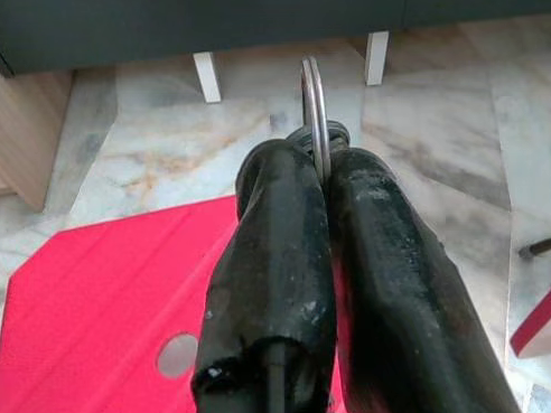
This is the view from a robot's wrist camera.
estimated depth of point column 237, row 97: 110.5 cm
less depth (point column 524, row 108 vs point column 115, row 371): point column 115, row 371
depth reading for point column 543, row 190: 88.1 cm
